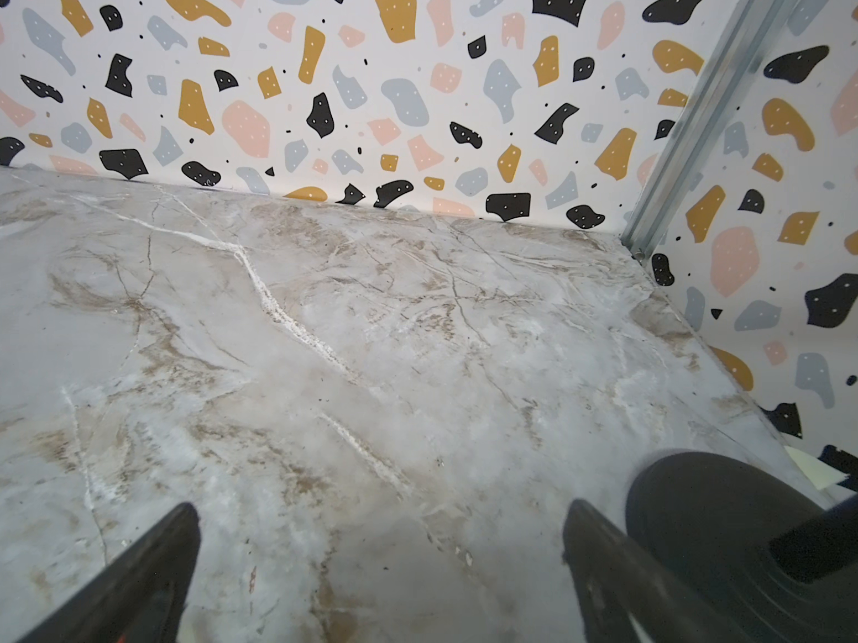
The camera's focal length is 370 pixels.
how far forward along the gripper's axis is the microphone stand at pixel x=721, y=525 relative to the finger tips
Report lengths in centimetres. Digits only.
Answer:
5.9
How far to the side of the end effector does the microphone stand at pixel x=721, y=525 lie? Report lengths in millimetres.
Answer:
167 to the right
